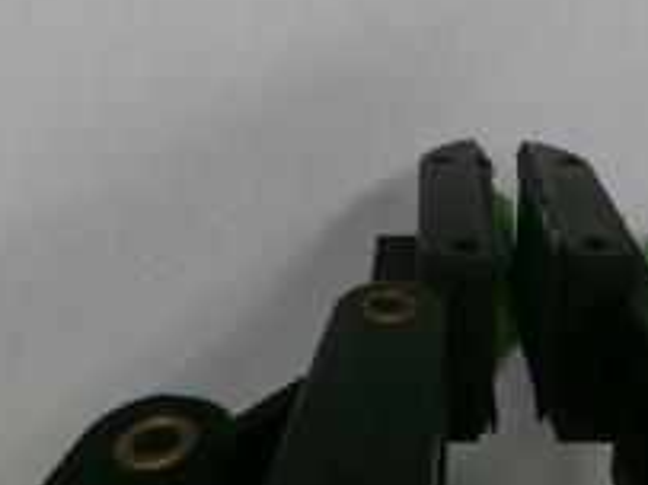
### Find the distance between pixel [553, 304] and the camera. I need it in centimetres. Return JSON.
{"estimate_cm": 7.8}

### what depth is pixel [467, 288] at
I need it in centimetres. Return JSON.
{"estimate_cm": 7.9}

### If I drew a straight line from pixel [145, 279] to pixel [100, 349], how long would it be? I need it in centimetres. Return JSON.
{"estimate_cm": 1.1}

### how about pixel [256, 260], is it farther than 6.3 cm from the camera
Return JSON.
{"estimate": true}

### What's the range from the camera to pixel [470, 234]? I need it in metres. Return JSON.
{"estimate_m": 0.081}

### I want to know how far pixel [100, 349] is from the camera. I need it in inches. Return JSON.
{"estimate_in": 4.2}

